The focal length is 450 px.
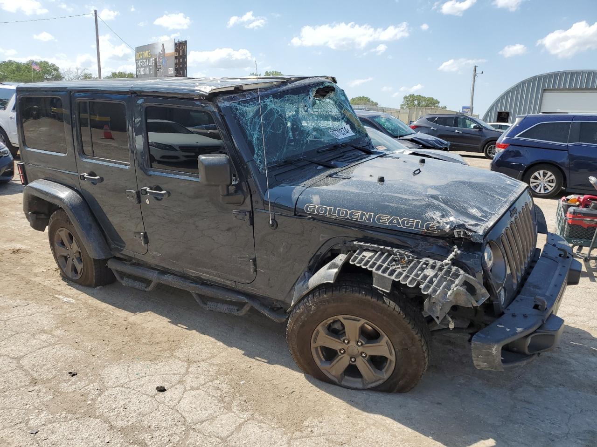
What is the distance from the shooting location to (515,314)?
9.02 ft

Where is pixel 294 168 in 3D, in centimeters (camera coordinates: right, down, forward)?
(-3, -42, 342)

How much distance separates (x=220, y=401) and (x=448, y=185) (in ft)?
7.00

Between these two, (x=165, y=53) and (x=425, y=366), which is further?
(x=165, y=53)

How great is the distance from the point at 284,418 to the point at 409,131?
920 cm

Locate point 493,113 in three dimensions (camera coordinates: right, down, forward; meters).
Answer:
(16.79, -9.45, 39.12)

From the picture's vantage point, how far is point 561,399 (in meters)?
3.02

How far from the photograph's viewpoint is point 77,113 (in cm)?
418

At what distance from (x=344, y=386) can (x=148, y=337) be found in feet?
5.79

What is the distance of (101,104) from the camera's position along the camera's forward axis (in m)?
3.93

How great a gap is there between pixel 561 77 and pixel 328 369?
1579 inches

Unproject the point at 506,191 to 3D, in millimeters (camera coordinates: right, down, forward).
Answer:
(1513, -232, 3305)

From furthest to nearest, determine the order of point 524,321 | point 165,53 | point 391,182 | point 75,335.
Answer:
1. point 165,53
2. point 75,335
3. point 391,182
4. point 524,321

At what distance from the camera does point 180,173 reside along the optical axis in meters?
3.49

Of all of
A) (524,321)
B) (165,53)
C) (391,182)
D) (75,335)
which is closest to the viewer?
(524,321)

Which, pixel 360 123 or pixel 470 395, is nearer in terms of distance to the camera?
pixel 470 395

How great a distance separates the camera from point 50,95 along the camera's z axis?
172 inches

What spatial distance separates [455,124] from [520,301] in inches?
608

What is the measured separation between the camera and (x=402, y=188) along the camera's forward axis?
3.04 m

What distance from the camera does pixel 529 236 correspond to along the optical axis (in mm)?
3473

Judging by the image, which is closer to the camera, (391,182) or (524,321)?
(524,321)

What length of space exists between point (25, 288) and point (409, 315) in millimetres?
4067

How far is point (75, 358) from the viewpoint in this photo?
3531mm
